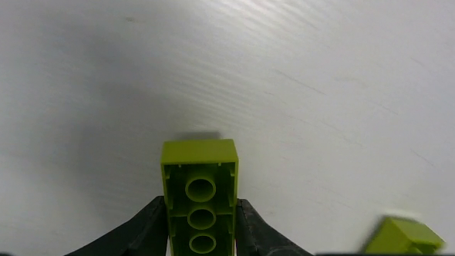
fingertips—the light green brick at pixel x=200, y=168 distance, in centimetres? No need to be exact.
3 centimetres in a straight line.

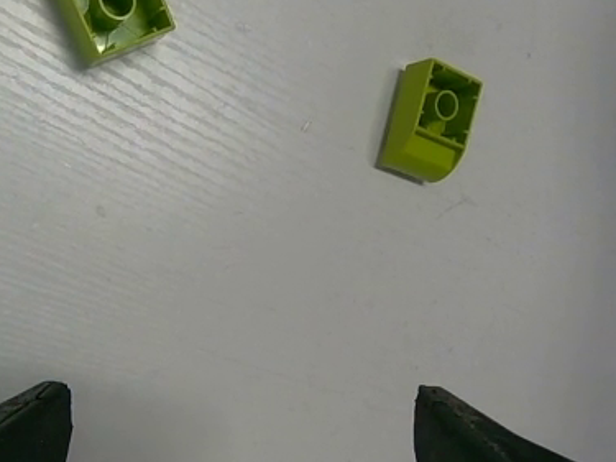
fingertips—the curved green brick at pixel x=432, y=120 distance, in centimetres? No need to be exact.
20 centimetres in a straight line.

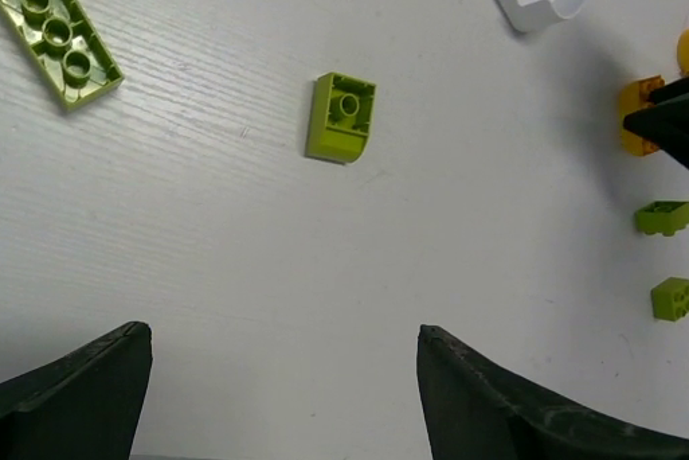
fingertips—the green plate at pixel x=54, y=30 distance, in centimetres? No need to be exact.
21 centimetres in a straight line.

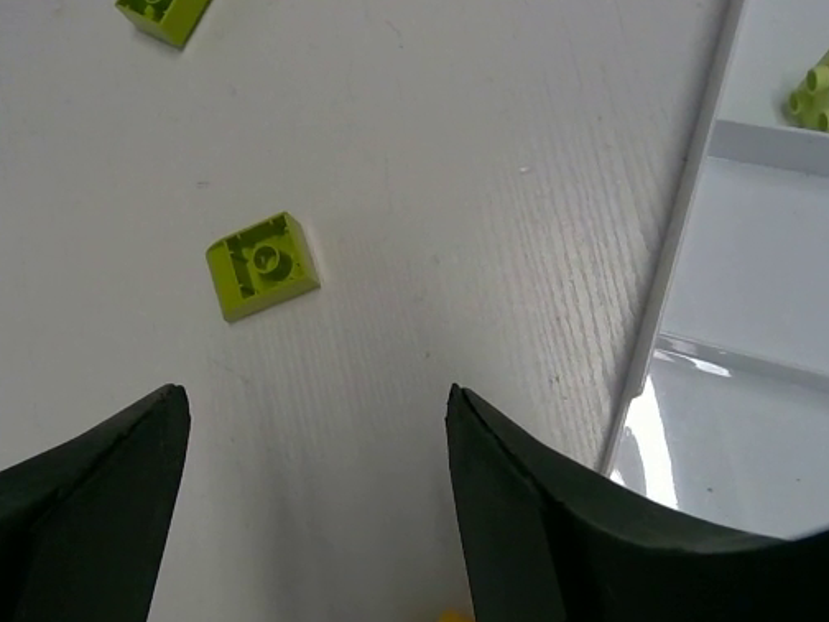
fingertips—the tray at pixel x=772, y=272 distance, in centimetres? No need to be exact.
20 centimetres in a straight line.

